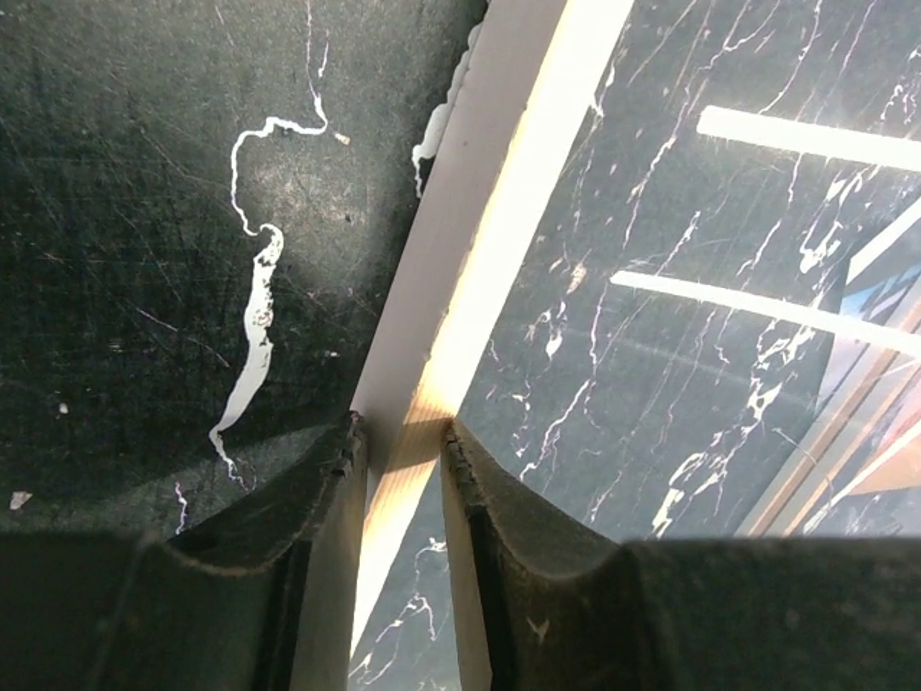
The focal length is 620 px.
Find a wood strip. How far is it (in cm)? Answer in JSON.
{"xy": [547, 39], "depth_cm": 10.7}
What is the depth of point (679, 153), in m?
0.169
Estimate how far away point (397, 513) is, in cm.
15.6
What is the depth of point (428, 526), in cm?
20.3
